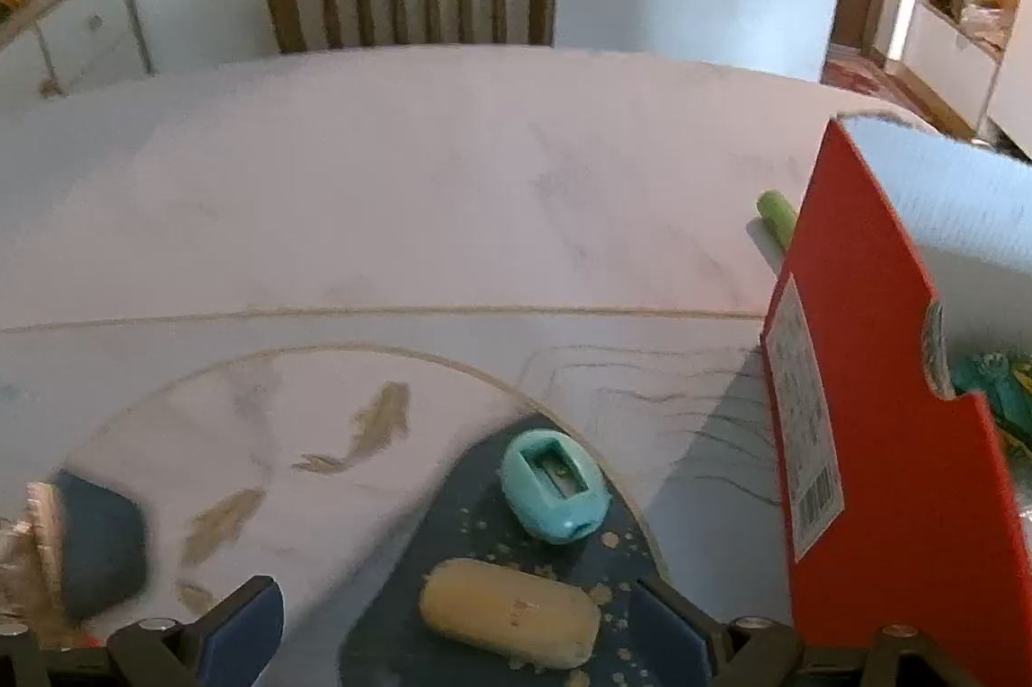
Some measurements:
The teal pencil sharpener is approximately 29 millimeters in width.
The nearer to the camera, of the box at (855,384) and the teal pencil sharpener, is the box.
